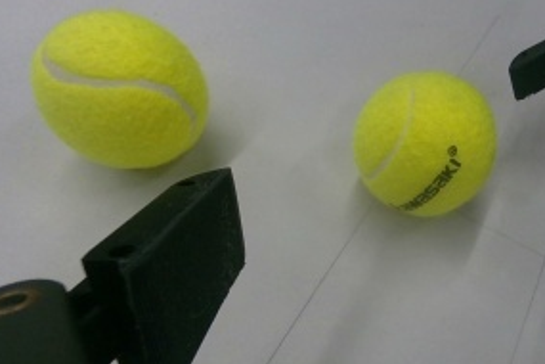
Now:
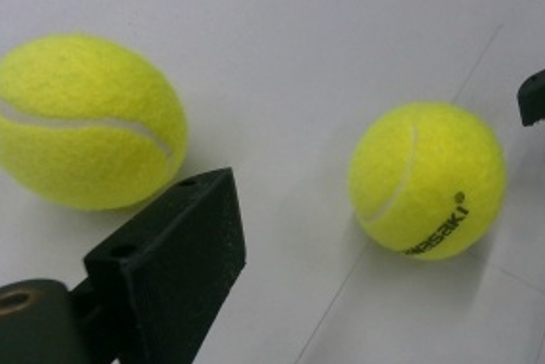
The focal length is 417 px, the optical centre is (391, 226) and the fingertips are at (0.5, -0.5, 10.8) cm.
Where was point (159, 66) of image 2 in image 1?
[185, 42]
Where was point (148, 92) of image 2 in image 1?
[176, 60]
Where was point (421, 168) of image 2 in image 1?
[418, 124]
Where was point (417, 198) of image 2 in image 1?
[414, 151]
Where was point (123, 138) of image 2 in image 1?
[154, 99]
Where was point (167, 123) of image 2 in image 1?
[191, 89]
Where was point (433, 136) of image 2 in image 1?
[428, 97]
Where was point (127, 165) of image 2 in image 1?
[157, 123]
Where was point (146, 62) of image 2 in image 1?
[174, 36]
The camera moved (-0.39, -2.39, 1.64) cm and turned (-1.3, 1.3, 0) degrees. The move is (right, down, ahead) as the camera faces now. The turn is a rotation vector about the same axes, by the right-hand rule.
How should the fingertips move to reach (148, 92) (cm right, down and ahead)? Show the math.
Match in image 1: (176, 60)
Lens distortion: small
Corrected for the turn = (176, 60) rotated by (1.3, -1.3, 0) degrees = (162, 47)
Disparity in y = 47 - 92 = -45 px
Pixels from centre = 47 - 226 = -179 px
Depth = (focal length · move down - pixels from centre · move ahead) / disparity = (417 · (-2.39) - (-179) · 1.64) / (-45) = (-996.63 - (-293.56)) / (-45) = -703.07 / (-45) = 15.6 cm
Right of the camera = (x - centre x) · depth / focal length = (148 - 391) · 15.6 / 417 = -9.1 cm
Down from the camera = (y - centre y) · depth / focal length = (92 - 226) · 15.6 / 417 = -5.0 cm
From the fingertips = (right, down, depth) - fingertips = (-9.1, -5.0, 15.6) - (0.5, -0.5, 10.8) = (-9.6, -4.5, 4.8) cm
Would closing now pinch that exact spot? no
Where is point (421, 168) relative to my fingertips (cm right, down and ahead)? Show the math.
Match in image 1: (418, 124)
Lens distortion: small
Corrected for the turn = (418, 124) rotated by (1.3, -1.3, 0) degrees = (409, 114)
Disparity in y = 114 - 168 = -54 px
Pixels from centre = 114 - 226 = -112 px
Depth = (focal length · move down - pixels from centre · move ahead) / disparity = (417 · (-2.39) - (-112) · 1.64) / (-54) = (-996.63 - (-183.68)) / (-54) = -812.95 / (-54) = 15.1 cm
Right of the camera = (x - centre x) · depth / focal length = (421 - 391) · 15.1 / 417 = 1.1 cm
Down from the camera = (y - centre y) · depth / focal length = (168 - 226) · 15.1 / 417 = -2.1 cm
From the fingertips = (right, down, depth) - fingertips = (1.1, -2.1, 15.1) - (0.5, -0.5, 10.8) = (0.6, -1.6, 4.3) cm
Would closing now pinch that exact spot? no
